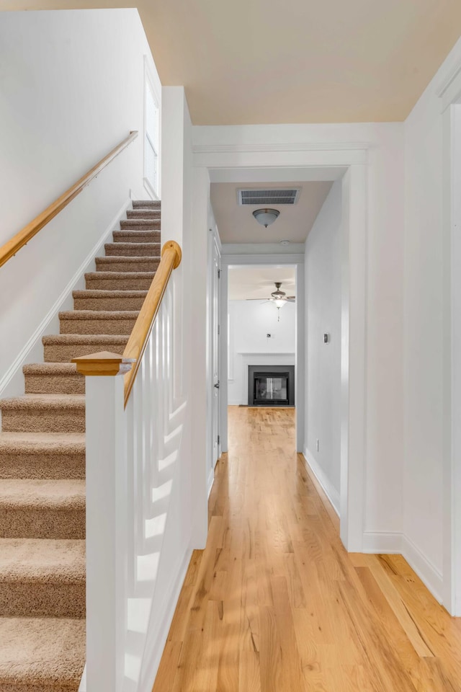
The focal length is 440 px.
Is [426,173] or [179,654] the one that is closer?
[179,654]

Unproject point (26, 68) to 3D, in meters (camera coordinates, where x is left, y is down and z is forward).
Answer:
(1.20, -1.62, 2.55)

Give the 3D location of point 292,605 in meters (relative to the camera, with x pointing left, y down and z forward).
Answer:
(-0.29, 1.21, 2.04)

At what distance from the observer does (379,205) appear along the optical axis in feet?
8.52

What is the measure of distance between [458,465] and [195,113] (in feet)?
7.56

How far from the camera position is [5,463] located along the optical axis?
6.59ft

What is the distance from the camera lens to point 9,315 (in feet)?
7.96

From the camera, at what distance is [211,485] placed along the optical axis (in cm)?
378

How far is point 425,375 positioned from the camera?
2271mm

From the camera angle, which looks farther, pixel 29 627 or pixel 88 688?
pixel 29 627

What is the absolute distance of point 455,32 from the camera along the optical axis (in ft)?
6.09

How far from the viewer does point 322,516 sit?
10.3 feet

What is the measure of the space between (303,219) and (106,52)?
2.42m

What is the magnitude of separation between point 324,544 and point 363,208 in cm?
205

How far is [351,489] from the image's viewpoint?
102 inches

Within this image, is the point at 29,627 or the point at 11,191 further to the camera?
the point at 11,191

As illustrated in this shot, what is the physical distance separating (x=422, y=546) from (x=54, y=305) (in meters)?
2.66

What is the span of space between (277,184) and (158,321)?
6.45 feet

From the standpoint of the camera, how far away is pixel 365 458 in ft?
8.46

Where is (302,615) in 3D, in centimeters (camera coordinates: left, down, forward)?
(-32, 121, 195)

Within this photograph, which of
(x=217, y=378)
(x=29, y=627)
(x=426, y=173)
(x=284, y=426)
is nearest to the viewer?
(x=29, y=627)

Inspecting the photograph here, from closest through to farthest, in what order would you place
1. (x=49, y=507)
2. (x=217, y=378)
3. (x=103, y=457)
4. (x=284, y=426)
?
(x=103, y=457) → (x=49, y=507) → (x=217, y=378) → (x=284, y=426)

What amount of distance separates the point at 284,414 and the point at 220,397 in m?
3.76
